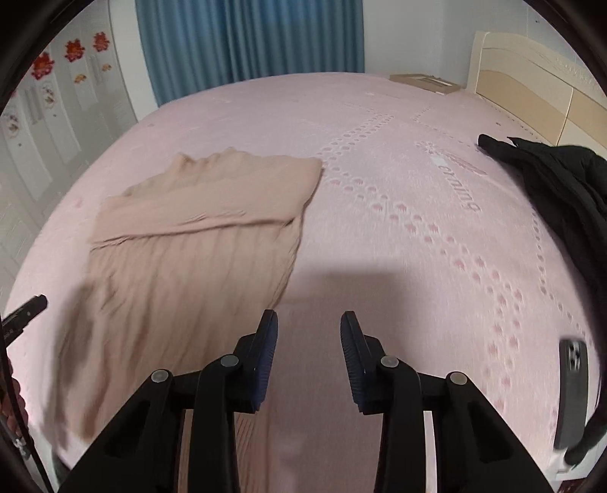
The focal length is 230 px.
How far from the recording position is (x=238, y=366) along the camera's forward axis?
74 mm

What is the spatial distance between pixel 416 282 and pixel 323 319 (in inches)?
4.07

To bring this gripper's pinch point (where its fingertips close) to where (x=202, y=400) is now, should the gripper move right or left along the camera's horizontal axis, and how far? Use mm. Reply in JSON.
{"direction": "left", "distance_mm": 33}

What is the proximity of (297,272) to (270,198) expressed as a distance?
0.349ft

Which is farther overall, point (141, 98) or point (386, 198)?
point (141, 98)

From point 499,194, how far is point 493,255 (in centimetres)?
17.8

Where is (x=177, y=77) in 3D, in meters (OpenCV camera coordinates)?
(-1.150, -1.594, 1.361)

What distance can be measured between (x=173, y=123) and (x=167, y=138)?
0.197m

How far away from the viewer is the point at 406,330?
0.192 meters

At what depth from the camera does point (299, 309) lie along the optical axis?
0.214 metres

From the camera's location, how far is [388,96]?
2.222 ft

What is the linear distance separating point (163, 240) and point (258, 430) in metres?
0.257

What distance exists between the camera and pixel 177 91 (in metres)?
1.469

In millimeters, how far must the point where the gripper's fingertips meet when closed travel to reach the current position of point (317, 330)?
77

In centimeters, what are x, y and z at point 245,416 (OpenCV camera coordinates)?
(-5.0, 12.7, 15.3)

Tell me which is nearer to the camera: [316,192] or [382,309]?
[382,309]

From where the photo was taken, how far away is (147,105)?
1552 millimetres

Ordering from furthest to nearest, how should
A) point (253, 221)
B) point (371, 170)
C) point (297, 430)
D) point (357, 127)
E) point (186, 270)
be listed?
point (357, 127) → point (371, 170) → point (253, 221) → point (186, 270) → point (297, 430)

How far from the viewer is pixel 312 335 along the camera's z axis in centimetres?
19.8

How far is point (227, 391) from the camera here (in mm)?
65

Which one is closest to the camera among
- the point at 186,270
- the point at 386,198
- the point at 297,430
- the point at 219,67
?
the point at 297,430

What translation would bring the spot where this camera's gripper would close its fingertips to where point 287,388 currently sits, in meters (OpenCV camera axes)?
(-0.017, 0.069, 0.040)

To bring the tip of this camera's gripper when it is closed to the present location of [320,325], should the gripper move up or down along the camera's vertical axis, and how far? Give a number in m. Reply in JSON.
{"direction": "down", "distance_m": 0.023}

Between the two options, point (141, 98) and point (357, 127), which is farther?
point (141, 98)

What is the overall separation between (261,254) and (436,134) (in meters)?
0.524

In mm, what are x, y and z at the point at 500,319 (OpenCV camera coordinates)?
(208, 66, 183)

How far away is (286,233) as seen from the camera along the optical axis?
0.271 metres
